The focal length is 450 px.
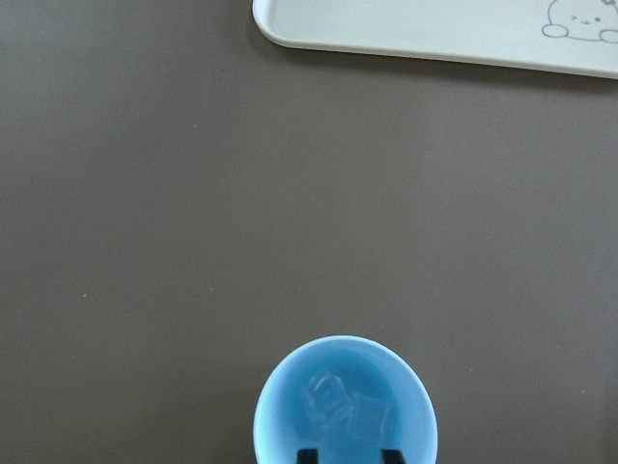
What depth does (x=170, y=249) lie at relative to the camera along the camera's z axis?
0.298 m

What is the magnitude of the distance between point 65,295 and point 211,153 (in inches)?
5.33

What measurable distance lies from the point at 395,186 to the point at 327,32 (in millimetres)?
133

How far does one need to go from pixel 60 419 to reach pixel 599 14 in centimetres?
46.4

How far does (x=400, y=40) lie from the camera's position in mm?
334

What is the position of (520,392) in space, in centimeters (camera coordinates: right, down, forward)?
(12.4, 9.5, 26.2)

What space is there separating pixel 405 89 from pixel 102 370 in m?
0.278

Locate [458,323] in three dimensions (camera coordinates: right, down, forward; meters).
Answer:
(0.091, 0.057, 0.275)

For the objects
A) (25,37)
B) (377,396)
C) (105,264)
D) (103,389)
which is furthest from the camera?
(25,37)

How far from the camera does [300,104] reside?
12.78 inches

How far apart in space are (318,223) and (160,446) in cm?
16.5

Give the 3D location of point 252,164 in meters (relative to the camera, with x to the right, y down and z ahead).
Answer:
(-0.040, -0.046, 0.313)

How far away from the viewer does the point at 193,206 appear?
0.306 meters

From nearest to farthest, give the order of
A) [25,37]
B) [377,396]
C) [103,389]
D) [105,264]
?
1. [377,396]
2. [103,389]
3. [105,264]
4. [25,37]

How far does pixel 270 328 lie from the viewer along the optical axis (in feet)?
0.918

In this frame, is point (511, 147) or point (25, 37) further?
point (25, 37)

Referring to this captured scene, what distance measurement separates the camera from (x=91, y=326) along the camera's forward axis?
28.5 centimetres

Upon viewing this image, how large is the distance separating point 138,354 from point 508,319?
23.0 cm

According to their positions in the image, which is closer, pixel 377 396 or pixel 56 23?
pixel 377 396

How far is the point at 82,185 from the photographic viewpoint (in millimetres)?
315

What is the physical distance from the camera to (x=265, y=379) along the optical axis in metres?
0.271

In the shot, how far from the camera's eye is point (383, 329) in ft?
0.907
